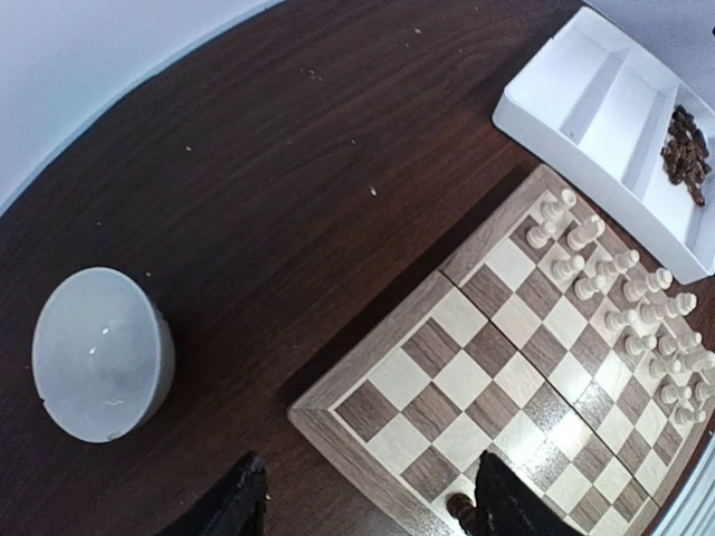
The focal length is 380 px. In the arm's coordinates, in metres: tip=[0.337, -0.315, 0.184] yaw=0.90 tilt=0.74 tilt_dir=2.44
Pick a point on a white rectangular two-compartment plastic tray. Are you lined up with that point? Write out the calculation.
White rectangular two-compartment plastic tray: at (592, 101)
Going straight down, the gripper lands at: (363, 431)
Gap right in the image ≈ 0.258 m
Gap up in the image ≈ 0.325 m
Image right, in the arm's axes = (cos(yaw), sin(yaw)) = (cos(0.90), sin(0.90)) = (0.622, 0.783)
Image up, in the arm's axes = (-sin(yaw), cos(yaw)) = (-0.783, 0.622)
Move = gap right × image right + gap up × image up = 0.258 × (0.622, 0.783) + 0.325 × (-0.783, 0.622) = (-0.094, 0.404) m
Target = tip + move = (0.337, -0.315) + (-0.094, 0.404) = (0.243, 0.089) m
Length of the move = √((-0.094)² + 0.404²) = 0.415 m
Lined up (within 0.02 m)? 0.415 ≥ 0.02, so no
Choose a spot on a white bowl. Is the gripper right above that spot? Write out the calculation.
White bowl: at (103, 346)
Going straight down, the gripper lands at: (363, 431)
Gap right in the image ≈ -0.201 m
Gap up in the image ≈ 0.045 m
Image right, in the arm's axes = (cos(yaw), sin(yaw)) = (cos(0.90), sin(0.90)) = (0.622, 0.783)
Image up, in the arm's axes = (-sin(yaw), cos(yaw)) = (-0.783, 0.622)
Move = gap right × image right + gap up × image up = -0.201 × (0.622, 0.783) + 0.045 × (-0.783, 0.622) = (-0.160, -0.129) m
Target = tip + move = (0.337, -0.315) + (-0.160, -0.129) = (0.177, -0.444) m
Length of the move = √((-0.160)² + (-0.129)²) = 0.206 m
Lined up (within 0.02 m)? 0.206 ≥ 0.02, so no
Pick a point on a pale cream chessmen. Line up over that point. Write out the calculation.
Pale cream chessmen: at (592, 228)
Going straight down, the gripper lands at: (363, 431)
Gap right in the image ≈ 0.165 m
Gap up in the image ≈ 0.133 m
Image right, in the arm's axes = (cos(yaw), sin(yaw)) = (cos(0.90), sin(0.90)) = (0.622, 0.783)
Image up, in the arm's axes = (-sin(yaw), cos(yaw)) = (-0.783, 0.622)
Move = gap right × image right + gap up × image up = 0.165 × (0.622, 0.783) + 0.133 × (-0.783, 0.622) = (-0.002, 0.212) m
Target = tip + move = (0.337, -0.315) + (-0.002, 0.212) = (0.335, -0.103) m
Length of the move = √((-0.002)² + 0.212²) = 0.212 m
Lined up to begin with (within 0.02 m)? 0.212 ≥ 0.02, so no
